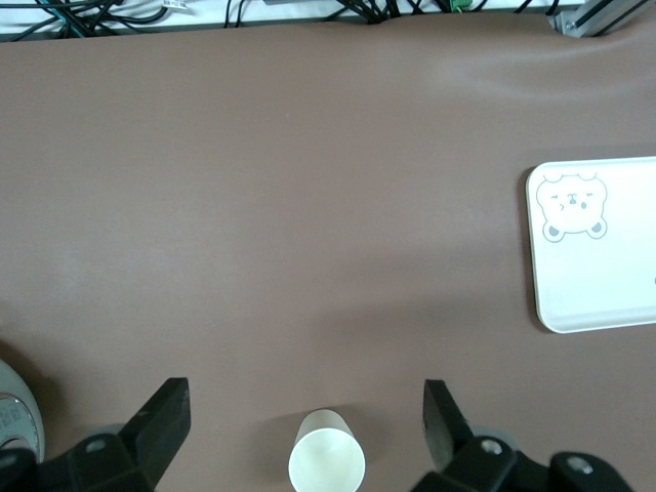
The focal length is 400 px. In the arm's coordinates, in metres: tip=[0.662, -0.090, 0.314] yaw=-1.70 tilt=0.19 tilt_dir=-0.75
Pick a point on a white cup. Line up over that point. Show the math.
White cup: pixel (326, 460)
Where the gripper would land: (294, 319)
Offset right in the image: about 0.030 m
Offset up in the image: about -0.135 m
Image right, in the arm's axes = (cos(yaw), sin(yaw)) = (cos(-1.70), sin(-1.70)) = (-0.129, -0.992)
Image up, in the arm's axes = (-sin(yaw), cos(yaw)) = (0.992, -0.129)
Move = offset right * image right + offset up * image up = 0.030 * (-0.129, -0.992) + (-0.135) * (0.992, -0.129) = (-0.138, -0.012) m
Target = tip + move = (0.662, -0.090) + (-0.138, -0.012) = (0.524, -0.102) m
Distance to move = sqrt((-0.138)^2 + (-0.012)^2) = 0.139 m
Already lined up (within 0.02 m)? 0.139 >= 0.02, so no
